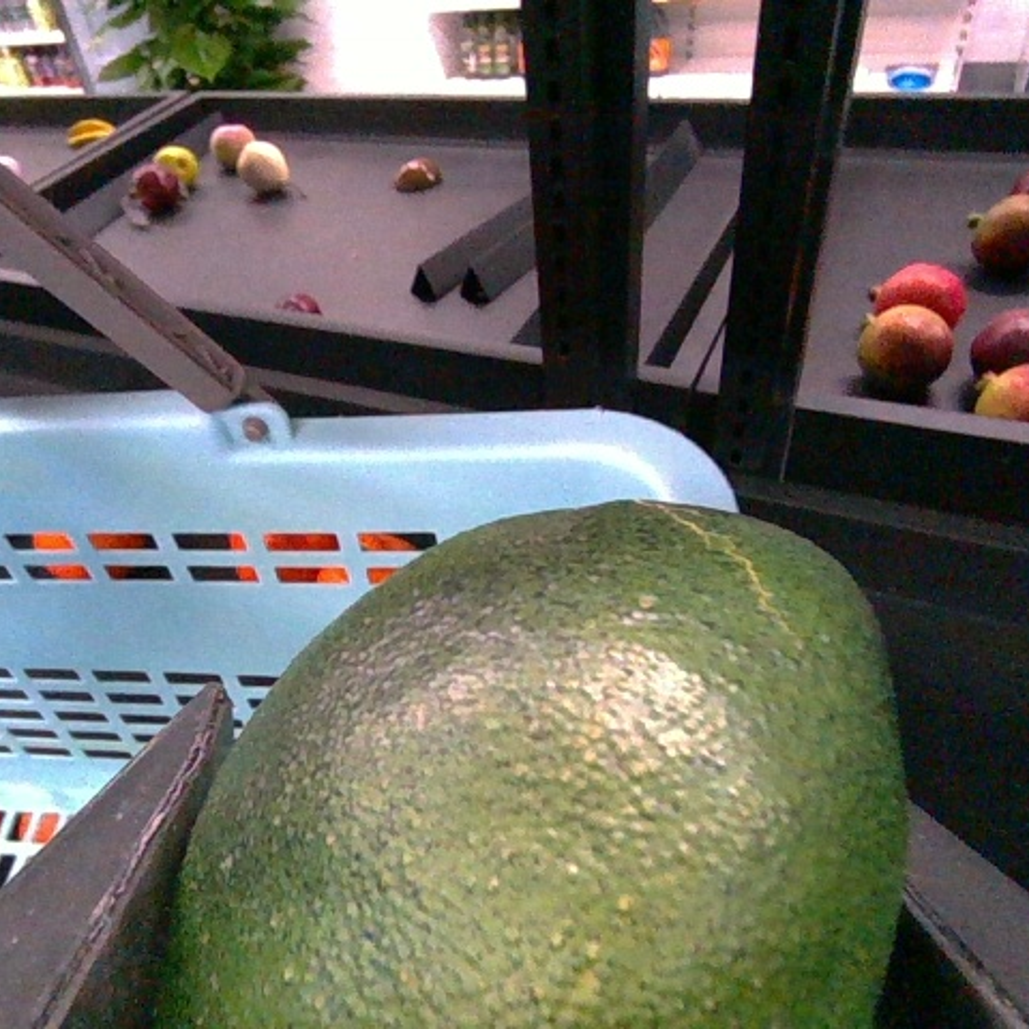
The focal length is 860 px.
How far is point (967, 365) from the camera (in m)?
0.788
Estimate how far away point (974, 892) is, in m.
0.067
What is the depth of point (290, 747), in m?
0.069
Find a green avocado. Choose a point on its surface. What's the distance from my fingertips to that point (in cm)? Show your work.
Where the fingertips would meet: at (477, 716), depth ≈ 10.0 cm
Green avocado: at (562, 783), depth ≈ 5.9 cm
Forward = object depth − fingertip depth = 5.9 − 10.0 = -4.1 cm
Right of the fingertips ≈ 0.3 cm
Down from the fingertips ≈ -0.4 cm
Straight-line distance = √(forward² + right² + down²) = √((-4.1)² + 0.3² + (-0.4)²) = 4.1 cm
